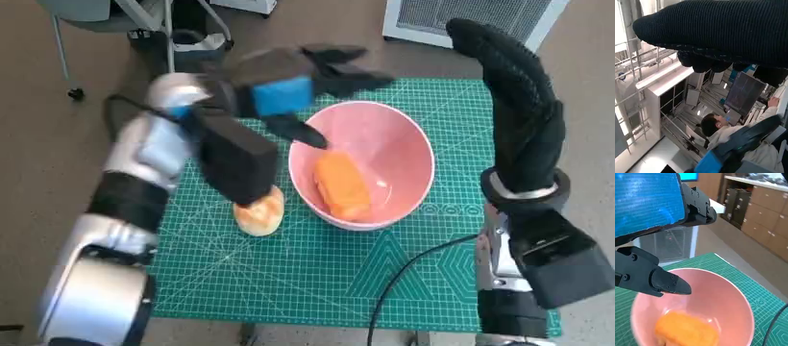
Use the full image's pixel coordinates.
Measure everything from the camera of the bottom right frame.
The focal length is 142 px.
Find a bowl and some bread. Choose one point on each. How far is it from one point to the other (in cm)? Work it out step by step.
Bowl: pixel (732, 303), depth ≈ 27.2 cm
Bread: pixel (686, 329), depth ≈ 23.9 cm
Offset in the image plane ≈ 9.4 cm
Depth offset = 27.2 − 23.9 = 3.3 cm
Straight-line distance = √(offset in the image plane² + depth offset²) = √(9.4² + 3.3²) = 10.0 cm
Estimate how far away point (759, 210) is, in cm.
228.1
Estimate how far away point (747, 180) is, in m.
2.506
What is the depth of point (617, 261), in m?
0.079
